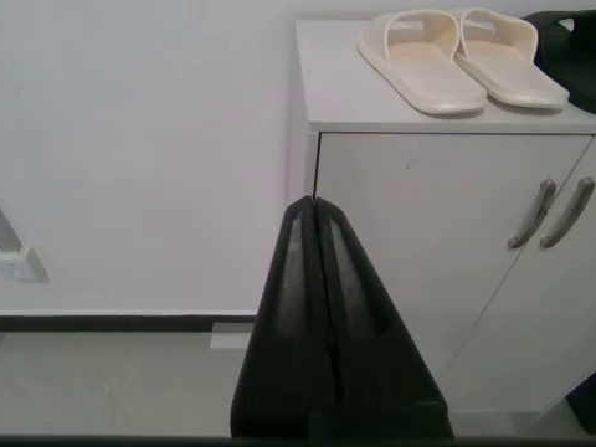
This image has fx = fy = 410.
**The handles at (570, 214) or the point at (26, 369), which one's closer?**
Should be the handles at (570, 214).

**Which is nearer to us in this shot, the point at (70, 226) or the cream slippers at (462, 56)?**
Closer: the cream slippers at (462, 56)

**Determine whether the point at (106, 390) is positioned at a distance of less than 2 m from the camera. (yes/no)**
Yes

**How far from the point at (77, 31) is the handles at (570, 214)? I need it in meters.**
Straight line: 0.603 m.

**If I'm looking through this camera, how far away is the point at (77, 31)? I need it in meters.**
Close to 0.504 m.

**From the camera, how far is the point at (486, 203)? I need it in meters.**
That's 0.388 m.

